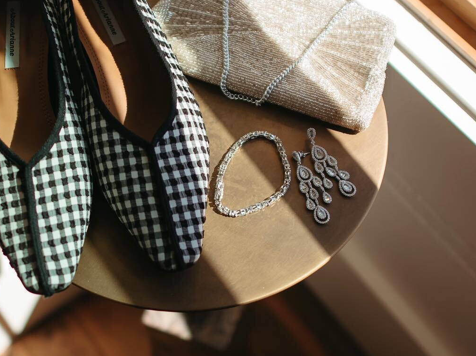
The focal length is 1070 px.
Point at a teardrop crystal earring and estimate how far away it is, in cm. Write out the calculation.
Position in the image: (311, 189)
Edge pixels: (296, 151), (325, 222)
Apparent size = sqrt((325 - 296)**2 + (222 - 151)**2) = 77 px
Real size ~ 5.2 cm
Depth = focal length * real size / apparent size = 1070 * 5.2 / 77 = 72.3 cm
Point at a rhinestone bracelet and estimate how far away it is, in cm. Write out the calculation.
Position in the image: (228, 161)
Edge pixels: (225, 215), (276, 136)
Apparent size = sqrt((276 - 225)**2 + (215 - 136)**2) = 94 px
Real size ~ 6.3 cm
Depth = focal length * real size / apparent size = 1070 * 6.3 / 94 = 71.7 cm
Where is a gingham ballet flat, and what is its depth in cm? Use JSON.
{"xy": [24, 118], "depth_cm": 74.4}
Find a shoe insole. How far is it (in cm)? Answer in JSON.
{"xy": [27, 72], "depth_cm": 76.0}
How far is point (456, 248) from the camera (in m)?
0.859
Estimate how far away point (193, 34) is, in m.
0.758
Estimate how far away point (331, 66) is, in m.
0.737
